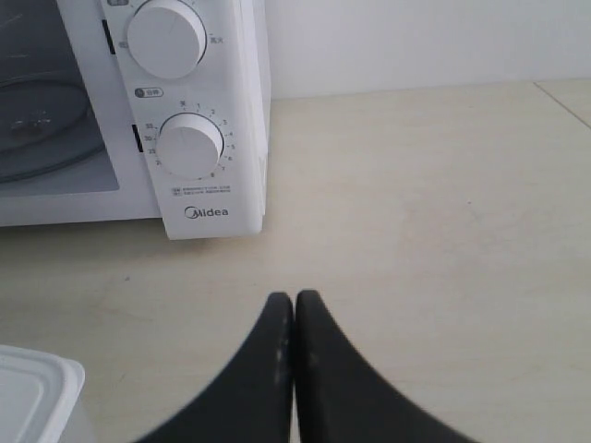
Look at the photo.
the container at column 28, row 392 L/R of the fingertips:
Left.
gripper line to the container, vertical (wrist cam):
Down: 8.5 centimeters.
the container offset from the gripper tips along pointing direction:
6.8 centimeters.
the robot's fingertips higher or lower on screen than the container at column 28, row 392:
Higher.
